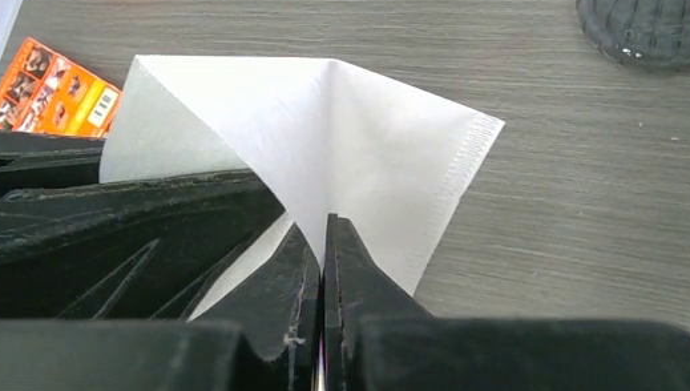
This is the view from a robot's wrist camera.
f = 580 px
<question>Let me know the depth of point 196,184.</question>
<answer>141 mm</answer>
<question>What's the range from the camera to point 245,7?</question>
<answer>529 mm</answer>
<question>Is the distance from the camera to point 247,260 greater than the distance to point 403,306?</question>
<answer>Yes</answer>
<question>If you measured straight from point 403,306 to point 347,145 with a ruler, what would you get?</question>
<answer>74 mm</answer>
